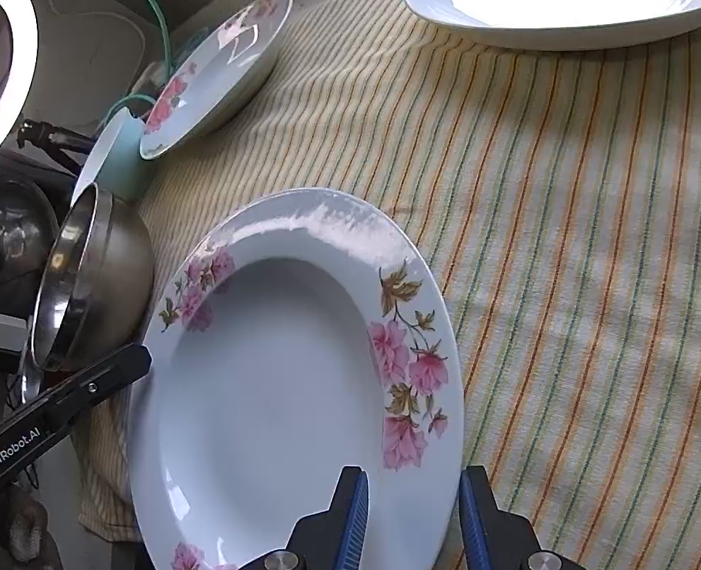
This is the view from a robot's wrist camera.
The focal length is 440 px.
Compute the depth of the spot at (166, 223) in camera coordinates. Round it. Around 33 centimeters.
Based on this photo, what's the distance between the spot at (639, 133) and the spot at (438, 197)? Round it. Around 8 centimeters.
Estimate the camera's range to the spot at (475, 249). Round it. Around 15 centimeters.
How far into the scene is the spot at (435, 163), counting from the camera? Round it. Around 18 centimeters.
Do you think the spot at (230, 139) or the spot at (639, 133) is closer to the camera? The spot at (639, 133).
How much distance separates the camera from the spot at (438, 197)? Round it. Around 17 centimeters.
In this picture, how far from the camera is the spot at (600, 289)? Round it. Around 12 centimeters.
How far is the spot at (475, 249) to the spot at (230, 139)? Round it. Around 22 centimeters.
